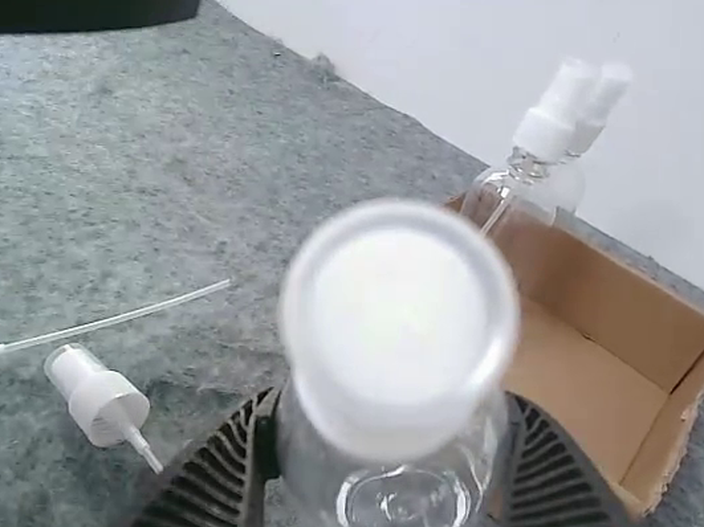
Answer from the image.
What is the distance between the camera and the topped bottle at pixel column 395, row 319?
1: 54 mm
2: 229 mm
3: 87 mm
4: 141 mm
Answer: 3
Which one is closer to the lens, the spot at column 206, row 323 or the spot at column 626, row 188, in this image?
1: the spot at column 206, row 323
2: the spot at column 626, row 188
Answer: 1
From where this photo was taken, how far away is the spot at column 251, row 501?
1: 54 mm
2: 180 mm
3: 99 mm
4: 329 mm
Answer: 3
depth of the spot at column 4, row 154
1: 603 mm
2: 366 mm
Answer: 2
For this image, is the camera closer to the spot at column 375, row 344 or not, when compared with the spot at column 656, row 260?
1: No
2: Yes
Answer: 2
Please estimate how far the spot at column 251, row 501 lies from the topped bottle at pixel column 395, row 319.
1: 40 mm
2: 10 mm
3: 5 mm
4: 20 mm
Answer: 1
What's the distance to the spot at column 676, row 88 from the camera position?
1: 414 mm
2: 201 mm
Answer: 1
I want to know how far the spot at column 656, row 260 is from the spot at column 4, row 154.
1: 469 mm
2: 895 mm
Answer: 1
